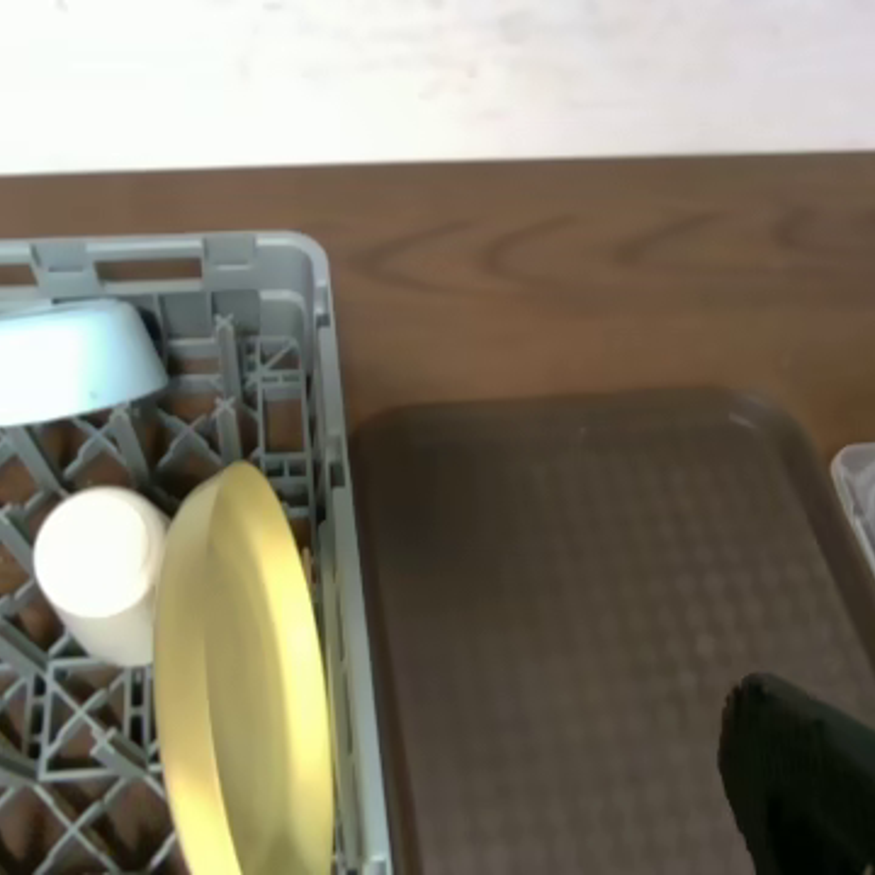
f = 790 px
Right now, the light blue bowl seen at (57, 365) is 33.4 centimetres from the gripper tips.
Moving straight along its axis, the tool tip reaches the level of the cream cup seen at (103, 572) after 20.4 centimetres.
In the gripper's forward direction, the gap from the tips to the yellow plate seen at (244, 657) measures 17.2 centimetres.
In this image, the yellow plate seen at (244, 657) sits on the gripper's left.
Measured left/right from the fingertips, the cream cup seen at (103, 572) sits 10.2 centimetres left.
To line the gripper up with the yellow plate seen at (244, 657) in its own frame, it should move 4.0 centimetres left and 14.3 centimetres down.
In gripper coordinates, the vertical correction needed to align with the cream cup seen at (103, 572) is 12.5 centimetres down.
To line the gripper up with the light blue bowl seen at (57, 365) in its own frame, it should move 14.2 centimetres left and 6.7 centimetres down.
